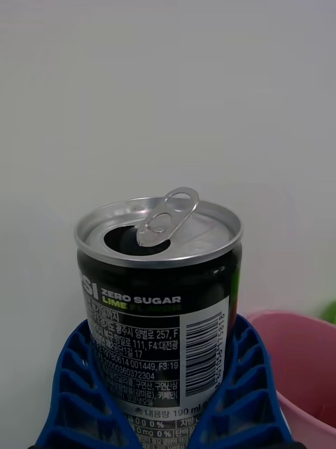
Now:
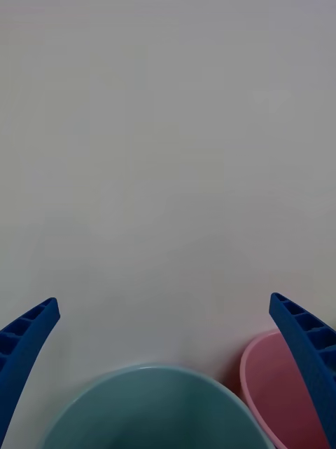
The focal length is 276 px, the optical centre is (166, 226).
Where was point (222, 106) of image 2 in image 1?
[243, 106]
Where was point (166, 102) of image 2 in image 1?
[199, 97]
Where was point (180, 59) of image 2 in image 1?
[214, 63]
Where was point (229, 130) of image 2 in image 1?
[246, 127]
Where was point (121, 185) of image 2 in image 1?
[155, 165]
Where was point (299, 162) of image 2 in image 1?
[298, 162]
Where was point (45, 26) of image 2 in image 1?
[111, 19]
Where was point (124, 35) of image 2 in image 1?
[173, 36]
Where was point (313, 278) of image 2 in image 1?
[300, 265]
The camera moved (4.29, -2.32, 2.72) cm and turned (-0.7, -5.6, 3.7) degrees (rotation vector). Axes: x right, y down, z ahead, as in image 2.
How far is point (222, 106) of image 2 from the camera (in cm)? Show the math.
Match in image 1: (243, 106)
Lens distortion: small
Without the rotation = (243, 106) rotated by (0.7, 5.6, -3.7) degrees = (265, 92)
Shift in x = 265 − 222 = 43 px
Pixels from centre = 265 − 166 = 99 px
Depth = (focal length × move right − pixels from centre × move ahead) ÷ shift = (276 × 4.29 − 99 × 2.72) ÷ 43 = (1184.04 − 269.28) ÷ 43 = 914.76 ÷ 43 = 21.3 cm
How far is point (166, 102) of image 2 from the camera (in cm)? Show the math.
Match in image 1: (199, 97)
Lens distortion: small
Without the rotation = (199, 97) rotated by (0.7, 5.6, -3.7) degrees = (218, 88)
Shift in x = 218 − 166 = 52 px
Pixels from centre = 218 − 166 = 52 px
Depth = (focal length × move right − pixels from centre × move ahead) ÷ shift = (276 × 4.29 − 52 × 2.72) ÷ 52 = (1184.04 − 141.44) ÷ 52 = 1042.6 ÷ 52 = 20.0 cm
